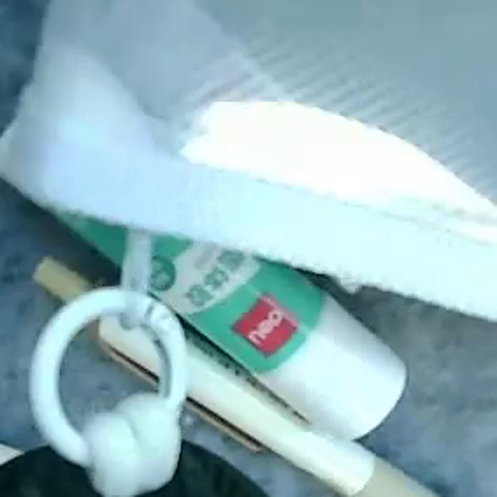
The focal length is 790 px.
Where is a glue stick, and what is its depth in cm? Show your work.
Location: (255, 308)
Edges: (240, 364), (309, 281)
Size in pixels = sqrt((309 - 240)^2 + (364 - 281)^2) = 108 px
Physical size: about 1.9 cm
Depth = focal length * physical size / size in pixels = 790 * 1.9 / 108 = 13.9 cm
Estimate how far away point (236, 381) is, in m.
0.149
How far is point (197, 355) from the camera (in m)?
0.147
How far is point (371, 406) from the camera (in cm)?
14.1
